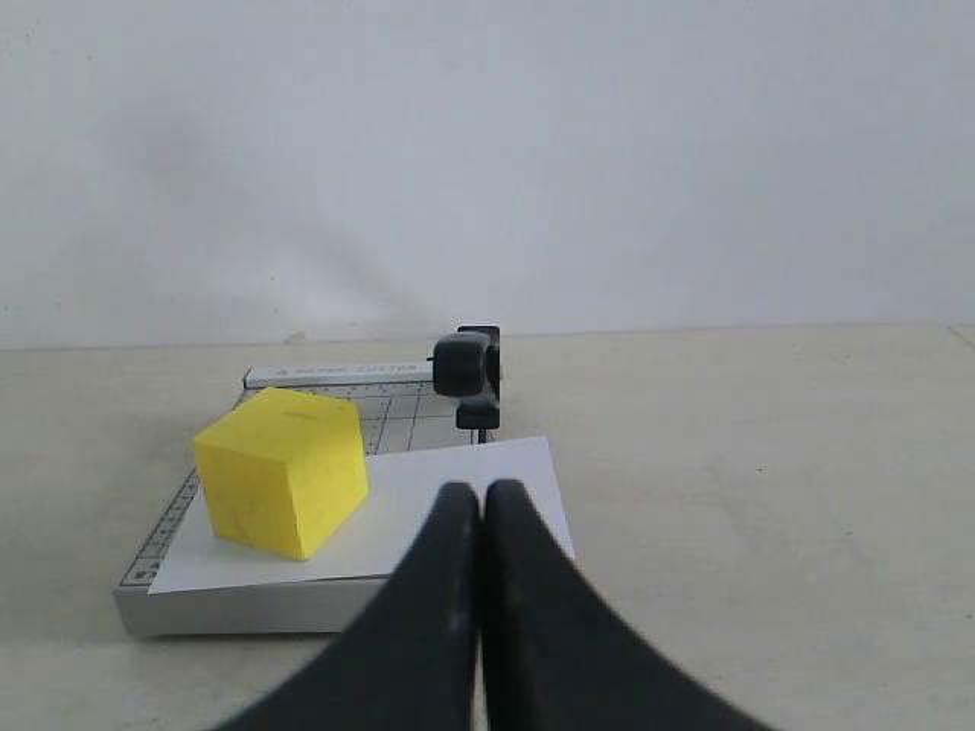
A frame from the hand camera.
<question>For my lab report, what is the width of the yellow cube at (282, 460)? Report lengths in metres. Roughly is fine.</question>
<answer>about 0.08 metres</answer>
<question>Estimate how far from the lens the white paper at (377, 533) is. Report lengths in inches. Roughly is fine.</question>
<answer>about 16 inches</answer>
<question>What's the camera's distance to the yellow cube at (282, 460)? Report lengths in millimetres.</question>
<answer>about 362 millimetres</answer>
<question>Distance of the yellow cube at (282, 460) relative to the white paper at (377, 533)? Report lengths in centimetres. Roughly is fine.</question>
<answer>about 7 centimetres</answer>
